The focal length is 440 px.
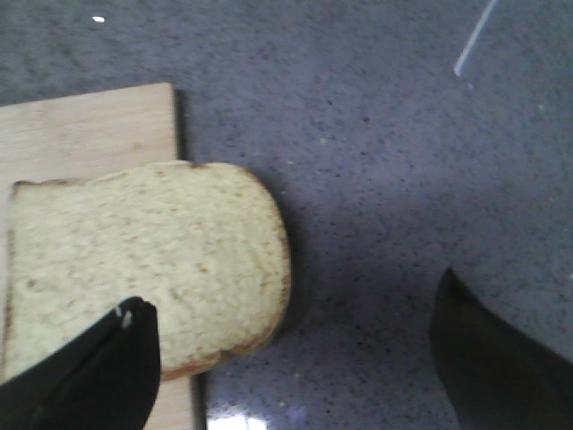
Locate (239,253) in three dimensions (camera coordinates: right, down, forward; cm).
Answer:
(-2.3, 2.5, 23.2)

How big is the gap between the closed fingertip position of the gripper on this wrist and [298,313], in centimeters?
14.1

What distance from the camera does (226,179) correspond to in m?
0.244

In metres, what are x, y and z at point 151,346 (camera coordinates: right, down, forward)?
(-0.033, 0.035, 0.111)

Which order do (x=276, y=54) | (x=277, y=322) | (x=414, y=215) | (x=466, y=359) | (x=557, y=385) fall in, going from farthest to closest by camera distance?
(x=276, y=54), (x=414, y=215), (x=277, y=322), (x=466, y=359), (x=557, y=385)

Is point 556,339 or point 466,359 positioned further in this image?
point 556,339

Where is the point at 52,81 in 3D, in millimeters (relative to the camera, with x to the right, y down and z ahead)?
(-156, -83, 300)

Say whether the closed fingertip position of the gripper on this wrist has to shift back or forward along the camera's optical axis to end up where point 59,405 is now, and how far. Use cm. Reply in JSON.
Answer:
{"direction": "back", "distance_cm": 4.6}

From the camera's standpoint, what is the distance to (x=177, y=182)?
244mm

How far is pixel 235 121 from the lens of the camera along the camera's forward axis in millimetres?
293

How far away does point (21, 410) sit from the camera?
0.067 metres

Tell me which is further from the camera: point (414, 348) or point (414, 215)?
point (414, 215)

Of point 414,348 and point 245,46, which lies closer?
point 414,348

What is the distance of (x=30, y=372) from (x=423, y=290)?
219 mm

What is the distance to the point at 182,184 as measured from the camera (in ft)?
0.799

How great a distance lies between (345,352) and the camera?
0.811 feet

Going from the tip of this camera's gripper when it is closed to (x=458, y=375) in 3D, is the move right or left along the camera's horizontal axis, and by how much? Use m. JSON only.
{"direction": "right", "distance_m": 0.036}

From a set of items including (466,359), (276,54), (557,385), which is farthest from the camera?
(276,54)

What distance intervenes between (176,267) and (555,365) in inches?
7.27

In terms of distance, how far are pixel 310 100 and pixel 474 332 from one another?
230mm

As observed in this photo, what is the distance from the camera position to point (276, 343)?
0.249 metres

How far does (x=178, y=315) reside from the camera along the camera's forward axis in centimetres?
22.2

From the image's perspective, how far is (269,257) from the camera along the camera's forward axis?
23.1cm

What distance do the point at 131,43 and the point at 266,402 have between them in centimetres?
25.1

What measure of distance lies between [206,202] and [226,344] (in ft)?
0.247

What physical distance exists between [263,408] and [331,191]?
0.131 m

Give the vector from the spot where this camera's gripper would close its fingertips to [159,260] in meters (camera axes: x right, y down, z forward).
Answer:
(-0.068, -0.003, 0.115)
